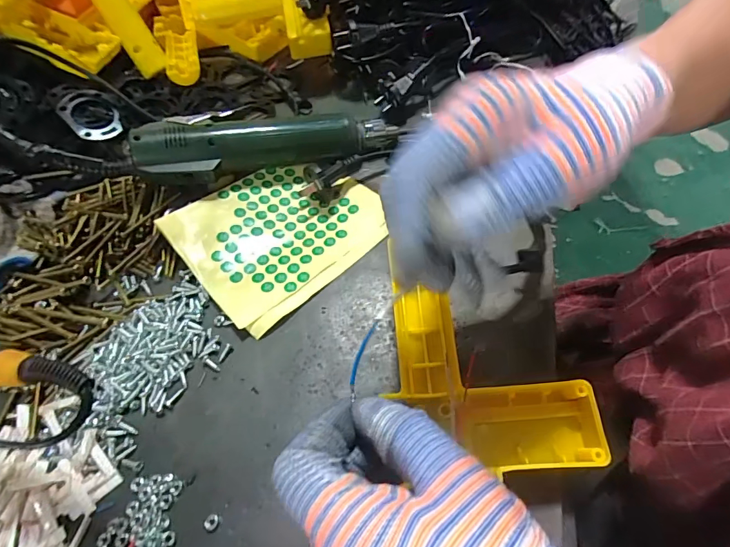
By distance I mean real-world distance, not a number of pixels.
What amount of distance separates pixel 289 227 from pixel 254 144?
7.5 cm

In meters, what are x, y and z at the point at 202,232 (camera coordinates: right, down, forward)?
(-0.129, -0.033, 0.331)

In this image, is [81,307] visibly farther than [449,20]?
No

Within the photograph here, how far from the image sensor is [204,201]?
34.3cm

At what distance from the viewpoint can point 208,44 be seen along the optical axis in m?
0.51

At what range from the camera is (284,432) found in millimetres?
253

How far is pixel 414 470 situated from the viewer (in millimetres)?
154

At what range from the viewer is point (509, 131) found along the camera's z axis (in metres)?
0.16

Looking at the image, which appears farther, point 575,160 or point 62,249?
point 62,249

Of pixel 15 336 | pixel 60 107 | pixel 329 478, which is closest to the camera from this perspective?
pixel 329 478

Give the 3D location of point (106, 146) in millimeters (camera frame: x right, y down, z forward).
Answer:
(-257, -126, 414)

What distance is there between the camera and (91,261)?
1.062ft

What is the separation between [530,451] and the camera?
23.6 centimetres

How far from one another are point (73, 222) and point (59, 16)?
10.20 inches

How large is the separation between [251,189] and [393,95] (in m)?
0.16

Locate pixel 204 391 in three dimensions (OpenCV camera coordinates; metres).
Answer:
(-0.105, 0.076, 0.271)

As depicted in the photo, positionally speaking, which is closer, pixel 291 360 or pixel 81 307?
pixel 291 360

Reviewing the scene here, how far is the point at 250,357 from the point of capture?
0.925 ft

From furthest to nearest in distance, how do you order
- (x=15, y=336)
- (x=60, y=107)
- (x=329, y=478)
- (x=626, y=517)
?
(x=60, y=107)
(x=15, y=336)
(x=626, y=517)
(x=329, y=478)

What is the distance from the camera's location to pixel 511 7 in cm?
44.6

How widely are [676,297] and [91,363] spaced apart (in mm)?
350

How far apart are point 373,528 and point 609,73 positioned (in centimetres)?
20.3

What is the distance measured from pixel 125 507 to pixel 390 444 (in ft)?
0.57
